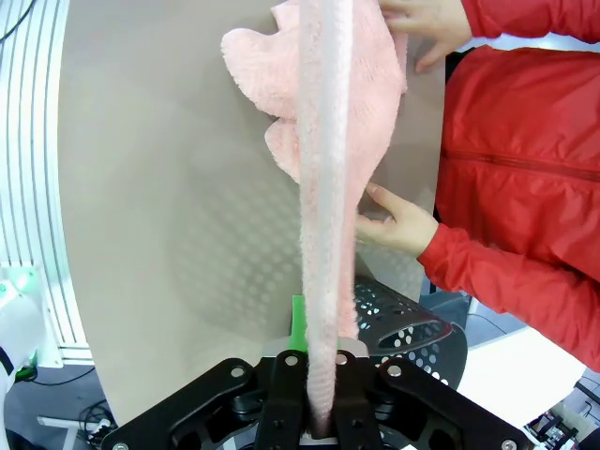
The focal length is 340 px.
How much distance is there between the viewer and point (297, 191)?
1.600 ft

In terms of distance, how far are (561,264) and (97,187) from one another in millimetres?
654

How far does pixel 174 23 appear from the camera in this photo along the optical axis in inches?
14.71

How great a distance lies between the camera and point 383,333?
344 millimetres

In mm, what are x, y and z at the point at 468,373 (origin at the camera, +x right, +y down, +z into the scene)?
(437, 372, 761)

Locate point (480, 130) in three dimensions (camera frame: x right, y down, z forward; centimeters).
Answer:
(27.6, -15.5, 45.7)

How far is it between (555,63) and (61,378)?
7.101 feet

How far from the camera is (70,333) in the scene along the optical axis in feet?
1.893

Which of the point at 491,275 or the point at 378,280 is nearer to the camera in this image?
the point at 491,275

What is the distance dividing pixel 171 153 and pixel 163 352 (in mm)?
316

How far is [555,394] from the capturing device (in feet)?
3.543

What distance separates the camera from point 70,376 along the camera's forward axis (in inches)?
53.83

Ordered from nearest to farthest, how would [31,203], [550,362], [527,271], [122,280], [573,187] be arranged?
[573,187] < [527,271] < [122,280] < [31,203] < [550,362]

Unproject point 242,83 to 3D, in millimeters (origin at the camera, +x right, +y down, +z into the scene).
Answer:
(-69, -173, 368)

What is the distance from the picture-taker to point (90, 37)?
13.46 inches

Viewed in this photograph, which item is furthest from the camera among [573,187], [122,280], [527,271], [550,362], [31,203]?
[550,362]

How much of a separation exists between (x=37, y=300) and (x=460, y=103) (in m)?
0.869

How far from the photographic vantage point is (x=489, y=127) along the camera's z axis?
436mm

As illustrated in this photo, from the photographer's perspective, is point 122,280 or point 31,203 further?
point 31,203

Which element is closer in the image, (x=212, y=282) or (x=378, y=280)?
(x=212, y=282)

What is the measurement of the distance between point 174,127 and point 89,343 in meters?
0.368

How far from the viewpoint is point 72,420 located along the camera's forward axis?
1430mm

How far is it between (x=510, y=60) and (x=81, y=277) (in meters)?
0.752
